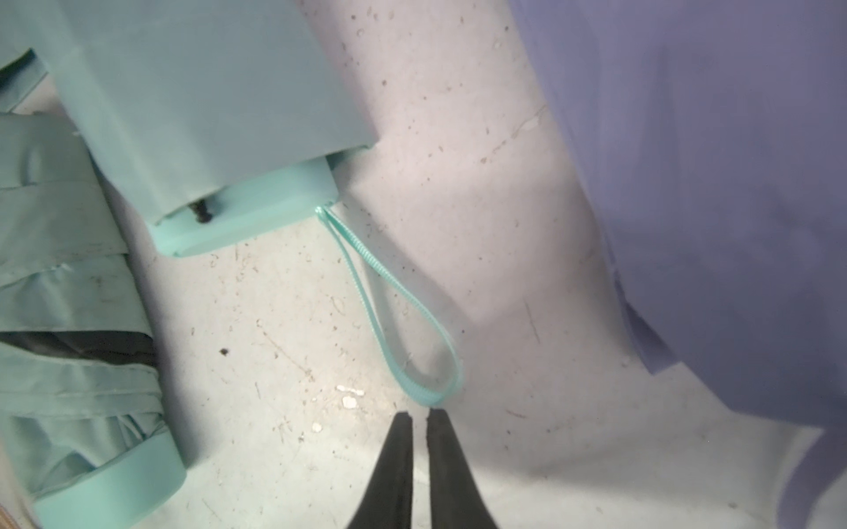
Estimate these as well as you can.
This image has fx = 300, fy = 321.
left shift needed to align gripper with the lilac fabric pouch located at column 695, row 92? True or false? False
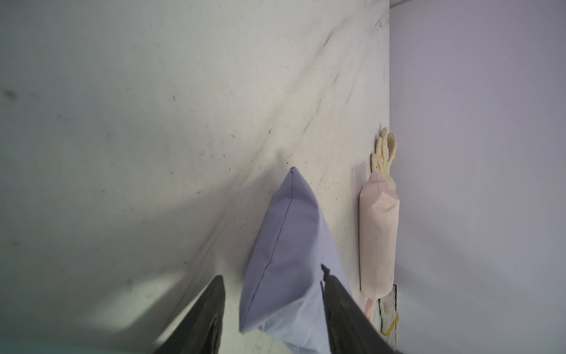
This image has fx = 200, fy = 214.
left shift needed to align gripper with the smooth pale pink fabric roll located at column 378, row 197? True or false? False
